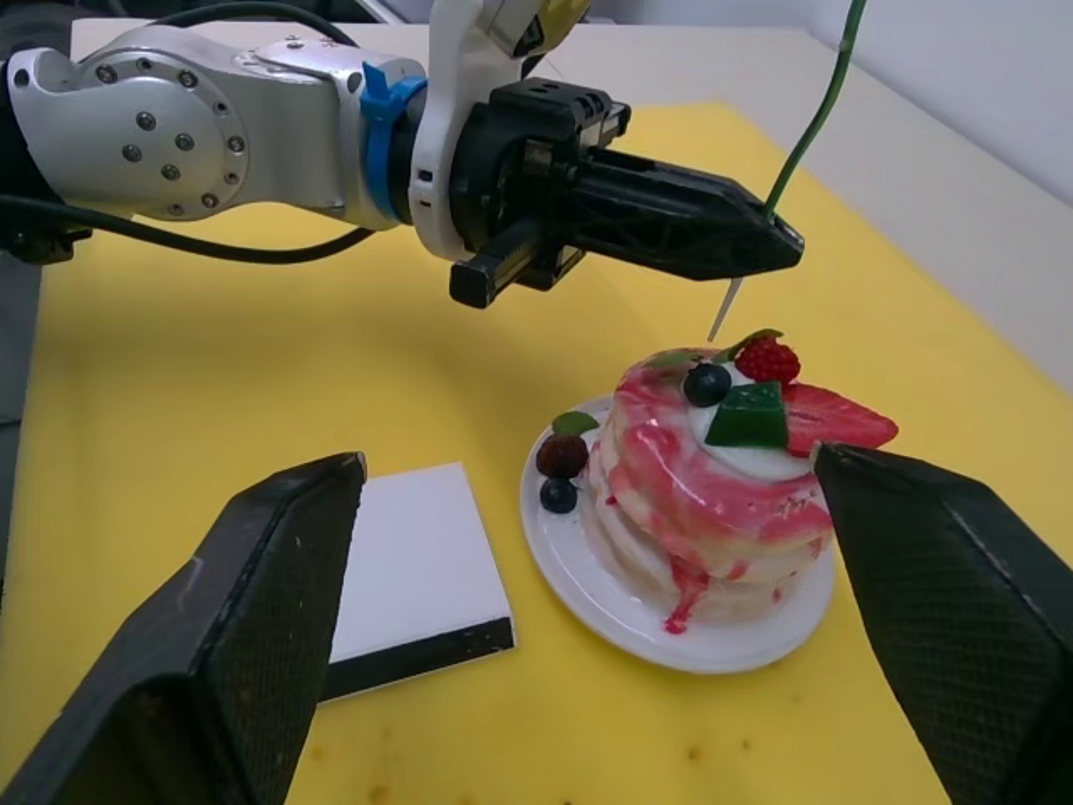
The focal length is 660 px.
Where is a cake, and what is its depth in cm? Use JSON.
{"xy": [701, 507], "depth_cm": 19.0}
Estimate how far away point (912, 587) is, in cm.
7.7
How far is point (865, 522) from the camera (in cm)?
8.9
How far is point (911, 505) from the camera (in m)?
0.078
